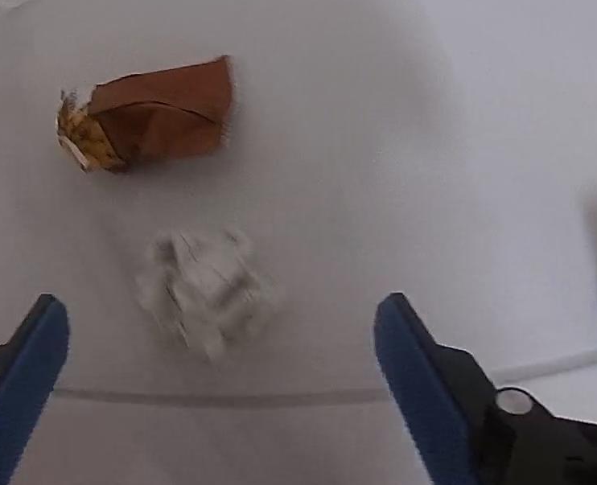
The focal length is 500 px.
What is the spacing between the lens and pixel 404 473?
0.144 meters

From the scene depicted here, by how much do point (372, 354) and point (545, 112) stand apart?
0.377 ft

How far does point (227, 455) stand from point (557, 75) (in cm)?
19.0

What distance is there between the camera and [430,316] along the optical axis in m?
0.157

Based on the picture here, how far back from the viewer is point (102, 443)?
14.8 cm

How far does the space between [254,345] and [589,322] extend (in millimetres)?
117

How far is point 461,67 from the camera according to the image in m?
0.182

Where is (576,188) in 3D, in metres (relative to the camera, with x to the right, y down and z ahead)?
(0.106, -0.016, 0.167)

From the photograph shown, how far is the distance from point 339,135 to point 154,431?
12.0 cm

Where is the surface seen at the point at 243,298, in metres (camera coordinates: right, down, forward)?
(-0.016, 0.017, 0.146)

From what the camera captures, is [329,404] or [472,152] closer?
[329,404]

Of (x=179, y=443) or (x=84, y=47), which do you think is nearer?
(x=179, y=443)

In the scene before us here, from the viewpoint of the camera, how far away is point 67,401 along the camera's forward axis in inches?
5.97

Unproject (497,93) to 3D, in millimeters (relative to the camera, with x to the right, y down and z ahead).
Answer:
(80, -55, 178)

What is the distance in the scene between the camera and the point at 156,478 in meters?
0.145

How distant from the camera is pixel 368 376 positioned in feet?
0.502

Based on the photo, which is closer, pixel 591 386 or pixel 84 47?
pixel 591 386

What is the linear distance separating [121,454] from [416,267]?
0.114m

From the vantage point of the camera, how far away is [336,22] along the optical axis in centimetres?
19.0

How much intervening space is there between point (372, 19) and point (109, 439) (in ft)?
0.616

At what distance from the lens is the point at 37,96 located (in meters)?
0.185
